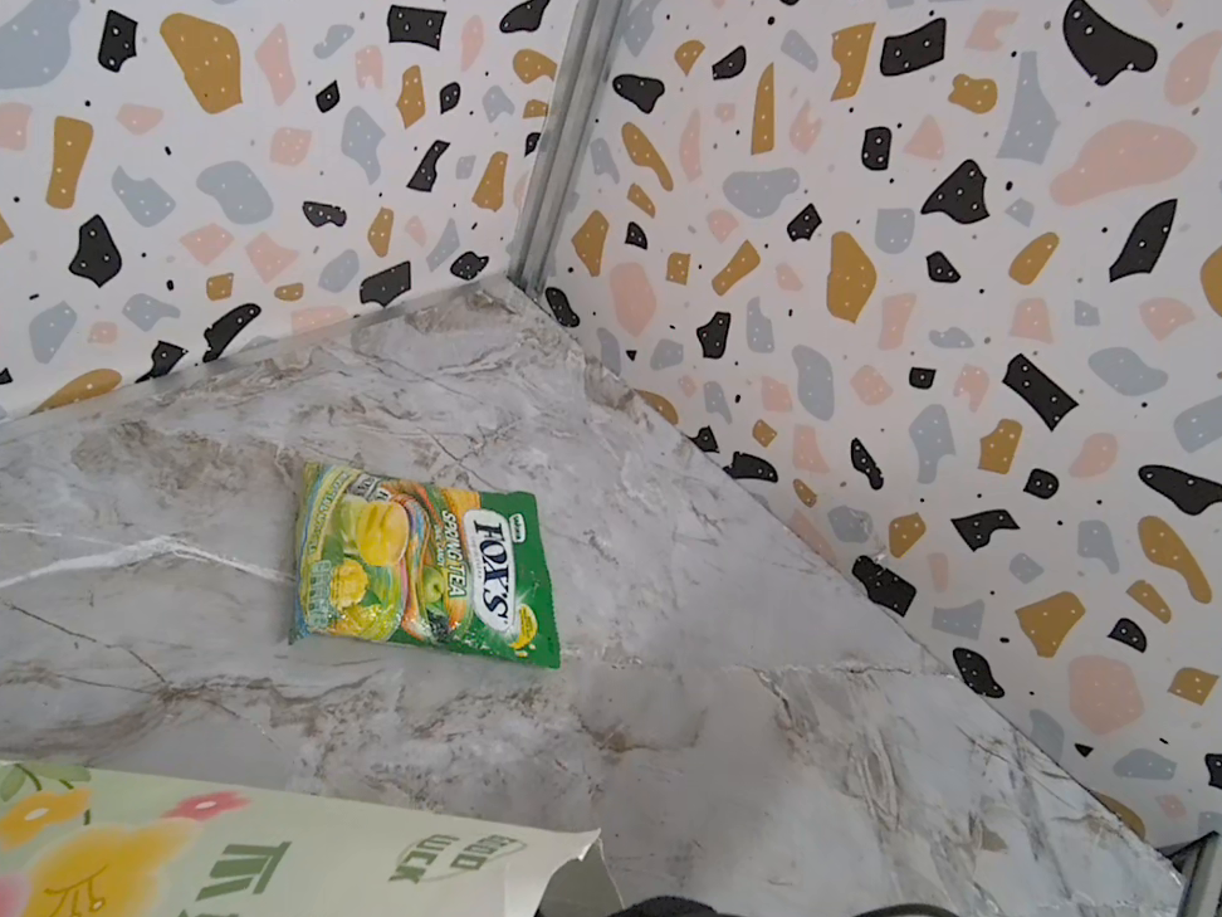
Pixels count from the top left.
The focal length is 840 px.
- length the green packet at (420, 562) please
Roughly is fine.
- 160mm
